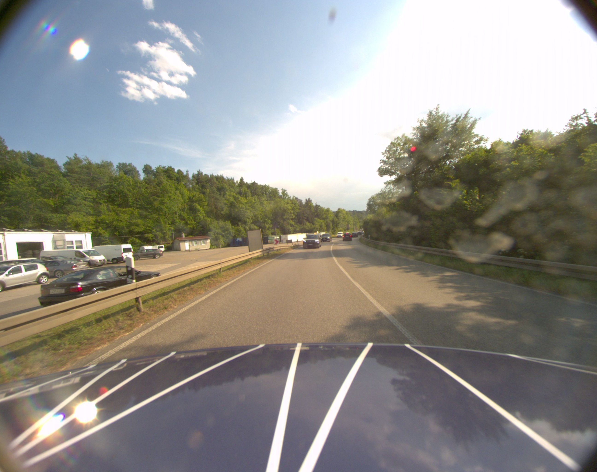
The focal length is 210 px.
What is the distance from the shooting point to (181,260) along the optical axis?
2598 centimetres

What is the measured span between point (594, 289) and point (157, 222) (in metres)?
78.0

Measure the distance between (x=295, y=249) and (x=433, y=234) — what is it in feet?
48.0

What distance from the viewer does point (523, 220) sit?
9103 mm

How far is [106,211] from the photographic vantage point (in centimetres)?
5492

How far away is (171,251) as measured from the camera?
54.2m

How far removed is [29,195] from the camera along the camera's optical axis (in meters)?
42.2

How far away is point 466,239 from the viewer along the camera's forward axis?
10820 mm

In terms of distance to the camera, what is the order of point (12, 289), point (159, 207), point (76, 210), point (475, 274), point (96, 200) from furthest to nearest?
point (159, 207) → point (96, 200) → point (76, 210) → point (12, 289) → point (475, 274)

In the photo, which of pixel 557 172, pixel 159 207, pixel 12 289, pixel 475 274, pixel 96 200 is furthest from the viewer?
pixel 159 207

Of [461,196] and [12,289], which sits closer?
[461,196]

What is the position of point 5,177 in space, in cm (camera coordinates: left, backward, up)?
(6825, -4858, 1414)

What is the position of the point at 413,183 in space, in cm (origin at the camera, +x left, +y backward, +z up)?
(-1048, -1923, 499)

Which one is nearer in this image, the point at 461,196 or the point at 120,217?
the point at 461,196

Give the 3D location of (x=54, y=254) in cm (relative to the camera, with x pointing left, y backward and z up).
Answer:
(2684, -2297, -173)

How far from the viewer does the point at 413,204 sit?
1612 cm

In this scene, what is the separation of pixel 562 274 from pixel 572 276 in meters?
0.24

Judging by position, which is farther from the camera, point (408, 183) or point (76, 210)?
point (76, 210)

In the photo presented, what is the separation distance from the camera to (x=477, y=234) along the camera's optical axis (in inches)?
407

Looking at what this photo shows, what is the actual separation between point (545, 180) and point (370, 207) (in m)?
66.3

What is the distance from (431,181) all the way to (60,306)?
22.6 meters

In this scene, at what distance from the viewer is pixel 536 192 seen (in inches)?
383

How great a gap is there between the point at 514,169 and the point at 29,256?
41.9 meters
